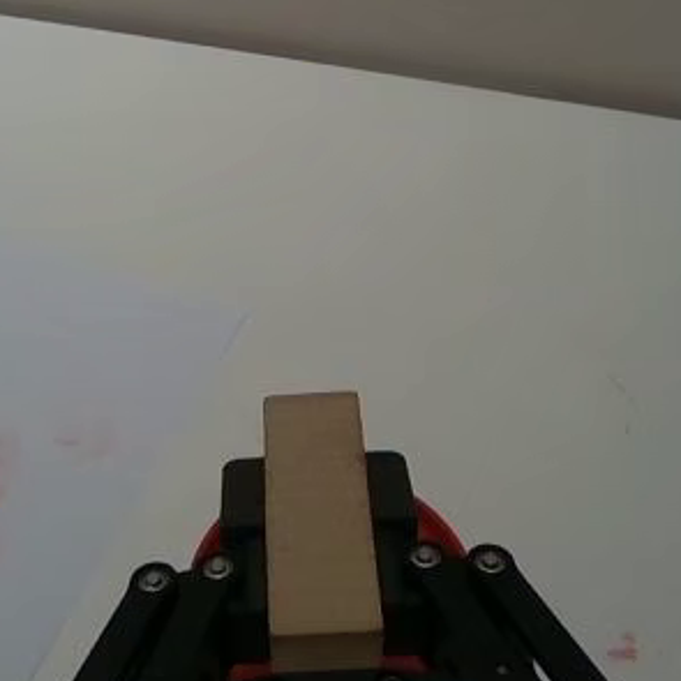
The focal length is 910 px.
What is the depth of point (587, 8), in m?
0.334
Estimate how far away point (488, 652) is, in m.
0.125
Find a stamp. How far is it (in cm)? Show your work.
Position in the image: (319, 520)
Endpoints: (265, 534), (373, 528)
Size in the image = √((373 - 265)² + (534 - 528)²) = 108 px
Physical size ≈ 1.8 cm
Depth = focal length · physical size / size in the image = 910 · 1.8 / 108 = 15.2 cm
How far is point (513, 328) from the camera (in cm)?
27.6
